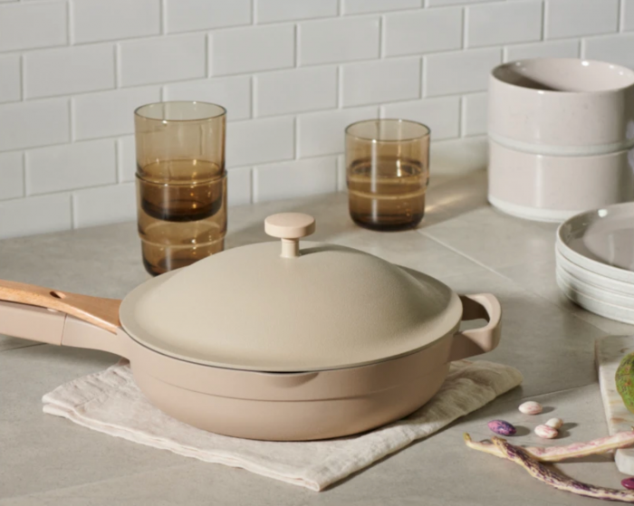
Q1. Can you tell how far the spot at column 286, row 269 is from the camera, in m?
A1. Around 1.18 metres

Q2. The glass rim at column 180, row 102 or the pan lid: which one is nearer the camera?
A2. The pan lid

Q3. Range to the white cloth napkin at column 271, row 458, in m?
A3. Around 1.16 metres

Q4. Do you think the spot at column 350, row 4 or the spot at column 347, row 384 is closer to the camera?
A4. The spot at column 347, row 384

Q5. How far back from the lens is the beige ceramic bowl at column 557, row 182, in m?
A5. Around 1.63 metres

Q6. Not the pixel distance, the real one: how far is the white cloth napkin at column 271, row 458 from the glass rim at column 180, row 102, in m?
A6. Around 0.49 metres

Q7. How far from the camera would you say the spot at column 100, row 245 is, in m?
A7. Around 1.60 metres

